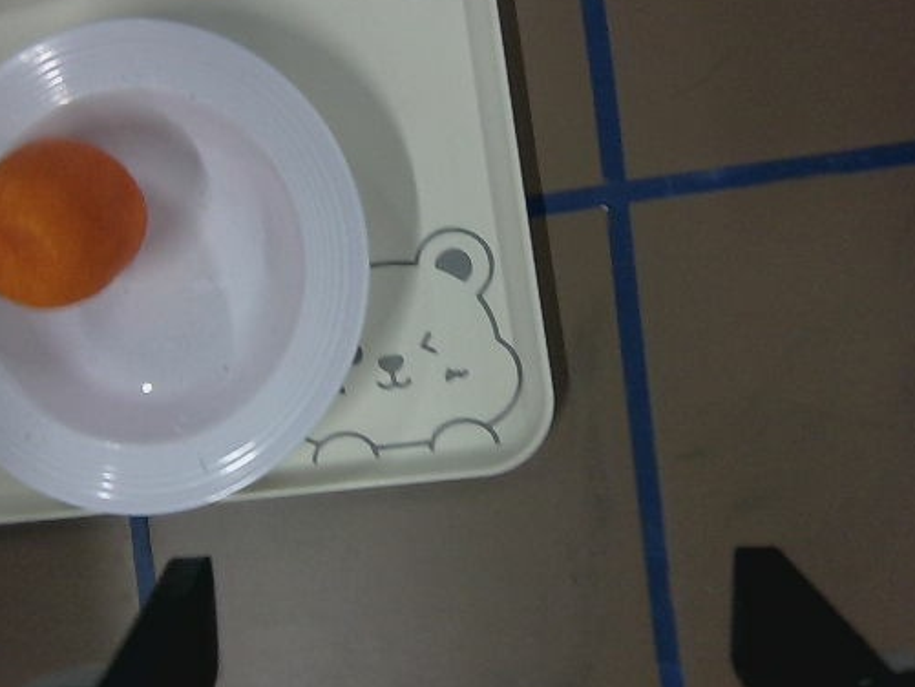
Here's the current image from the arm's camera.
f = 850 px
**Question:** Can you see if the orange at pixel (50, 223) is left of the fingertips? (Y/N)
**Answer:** Y

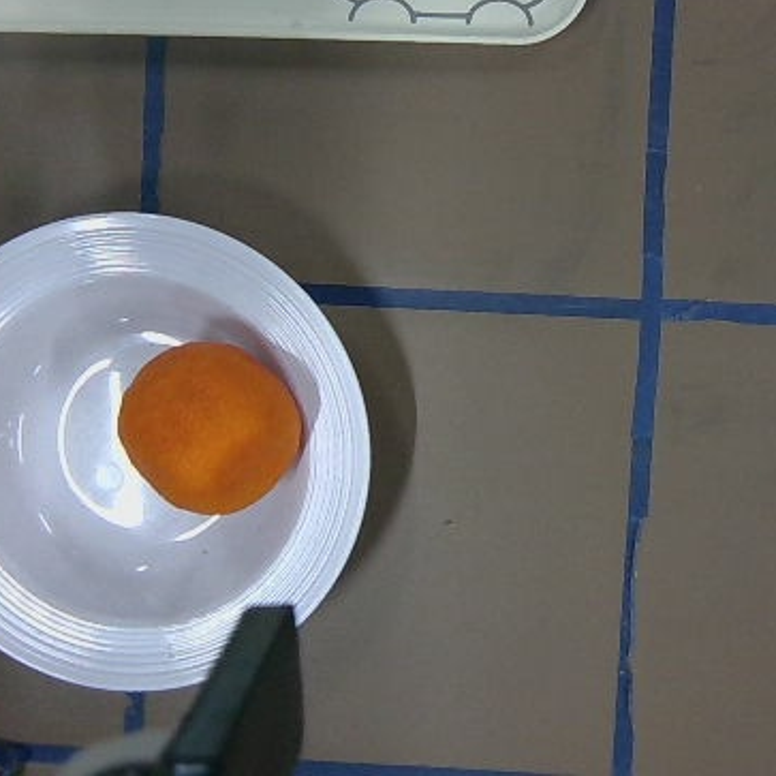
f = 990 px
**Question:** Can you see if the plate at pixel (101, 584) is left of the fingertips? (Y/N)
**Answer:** Y

